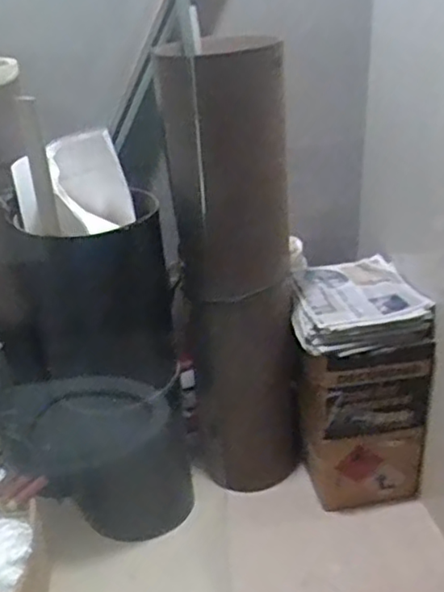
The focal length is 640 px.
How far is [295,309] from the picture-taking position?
5.721 feet

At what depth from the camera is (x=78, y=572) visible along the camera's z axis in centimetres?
164.2

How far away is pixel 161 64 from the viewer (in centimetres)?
151.7

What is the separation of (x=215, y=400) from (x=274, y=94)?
88.0 cm

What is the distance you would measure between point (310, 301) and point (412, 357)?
1.006 feet

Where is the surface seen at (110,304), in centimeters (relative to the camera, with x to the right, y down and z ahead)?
(-31.6, 2.5, 179.5)

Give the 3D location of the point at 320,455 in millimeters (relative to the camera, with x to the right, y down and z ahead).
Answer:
(282, 458, 1834)

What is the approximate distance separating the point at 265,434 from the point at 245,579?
42.2cm

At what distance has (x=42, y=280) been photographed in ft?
5.712

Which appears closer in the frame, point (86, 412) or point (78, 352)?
point (86, 412)

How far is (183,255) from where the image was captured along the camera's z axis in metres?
1.677

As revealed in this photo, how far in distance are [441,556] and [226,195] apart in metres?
1.204

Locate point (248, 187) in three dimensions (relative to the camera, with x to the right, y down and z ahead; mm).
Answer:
(65, -271, 1624)

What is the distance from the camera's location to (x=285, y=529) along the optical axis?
1792 millimetres

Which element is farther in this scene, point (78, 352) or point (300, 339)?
point (78, 352)

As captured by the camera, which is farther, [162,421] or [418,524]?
[418,524]

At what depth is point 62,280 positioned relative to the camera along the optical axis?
5.728 feet

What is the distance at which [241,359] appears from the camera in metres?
1.796

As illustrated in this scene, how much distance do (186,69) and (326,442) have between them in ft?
3.482

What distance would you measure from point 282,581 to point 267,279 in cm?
78.4

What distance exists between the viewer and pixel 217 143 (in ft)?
5.062
